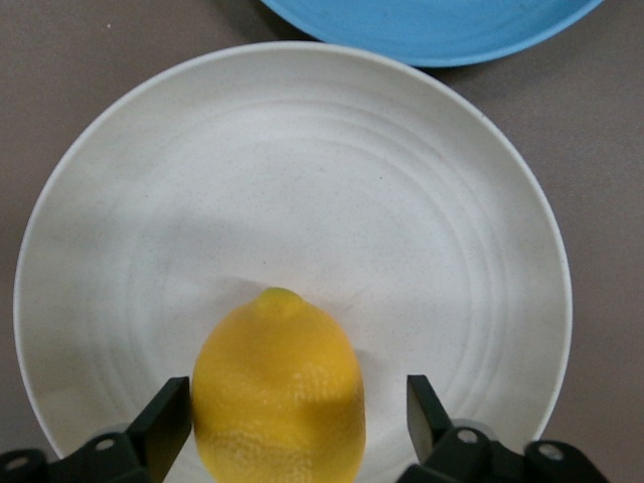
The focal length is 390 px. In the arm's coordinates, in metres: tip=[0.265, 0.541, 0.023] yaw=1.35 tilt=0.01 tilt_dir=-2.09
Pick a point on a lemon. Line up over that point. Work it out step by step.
Lemon: at (278, 392)
Going straight down, the gripper lands at: (298, 384)
Offset right in the image ≈ -0.004 m
Offset up in the image ≈ 0.012 m, after correcting for the viewing angle (in raw pixels, the point is below the landing spot)
Image right, in the arm's axes = (cos(yaw), sin(yaw)) = (cos(1.35), sin(1.35)) = (0.219, 0.976)
Image up, in the arm's axes = (-sin(yaw), cos(yaw)) = (-0.976, 0.219)
Move = offset right × image right + offset up × image up = -0.004 × (0.219, 0.976) + 0.012 × (-0.976, 0.219) = (-0.013, -0.001) m
Target = tip + move = (0.265, 0.541) + (-0.013, -0.001) = (0.252, 0.540) m
Distance to move = √((-0.013)² + (-0.001)²) = 0.013 m
Already lined up (within 0.02 m)? 0.013 < 0.02, so yes
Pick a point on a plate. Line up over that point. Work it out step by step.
Plate: at (316, 170)
Going straight down, the gripper lands at: (298, 384)
Offset right in the image ≈ 0.008 m
Offset up in the image ≈ 0.090 m
Image right, in the arm's axes = (cos(yaw), sin(yaw)) = (cos(1.35), sin(1.35)) = (0.219, 0.976)
Image up, in the arm's axes = (-sin(yaw), cos(yaw)) = (-0.976, 0.219)
Move = offset right × image right + offset up × image up = 0.008 × (0.219, 0.976) + 0.090 × (-0.976, 0.219) = (-0.086, 0.028) m
Target = tip + move = (0.265, 0.541) + (-0.086, 0.028) = (0.179, 0.569) m
Distance to move = √((-0.086)² + 0.028²) = 0.090 m
Already lined up (within 0.02 m)? 0.090 ≥ 0.02, so no
